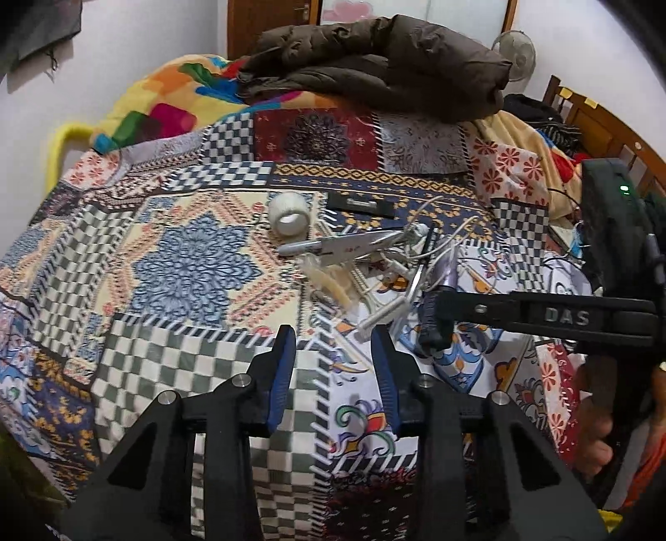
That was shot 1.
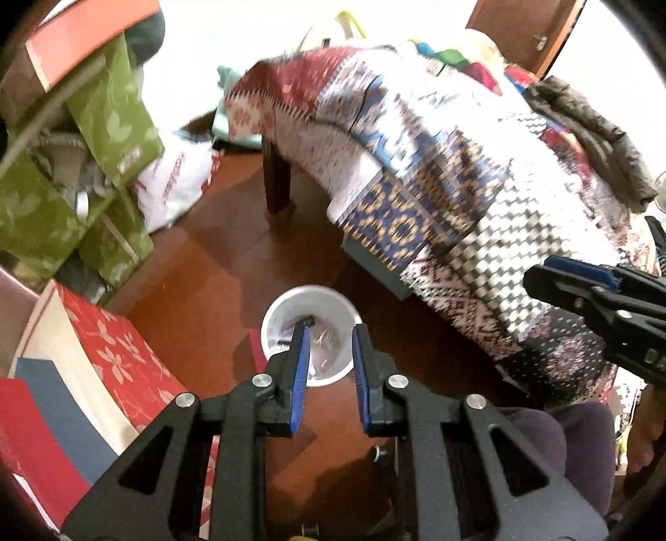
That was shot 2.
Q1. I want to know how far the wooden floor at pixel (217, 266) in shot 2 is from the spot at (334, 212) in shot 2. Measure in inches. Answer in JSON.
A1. {"value_in": 18.6}

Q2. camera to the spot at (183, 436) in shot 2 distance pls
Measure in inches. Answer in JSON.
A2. {"value_in": 1.9}

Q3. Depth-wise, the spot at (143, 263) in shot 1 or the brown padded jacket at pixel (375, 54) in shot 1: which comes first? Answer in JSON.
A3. {"value": "spot at (143, 263) in shot 1"}

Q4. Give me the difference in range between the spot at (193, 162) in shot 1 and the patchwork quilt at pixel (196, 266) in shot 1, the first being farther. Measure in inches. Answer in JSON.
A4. {"value_in": 6.8}

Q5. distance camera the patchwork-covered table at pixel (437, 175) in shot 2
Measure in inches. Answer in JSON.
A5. {"value_in": 12.6}

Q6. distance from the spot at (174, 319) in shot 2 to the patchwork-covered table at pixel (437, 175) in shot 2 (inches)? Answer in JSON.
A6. {"value_in": 27.4}

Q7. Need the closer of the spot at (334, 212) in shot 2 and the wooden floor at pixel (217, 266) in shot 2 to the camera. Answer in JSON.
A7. {"value": "spot at (334, 212) in shot 2"}

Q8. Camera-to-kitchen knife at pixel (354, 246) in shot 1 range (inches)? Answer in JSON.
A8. {"value_in": 7.8}

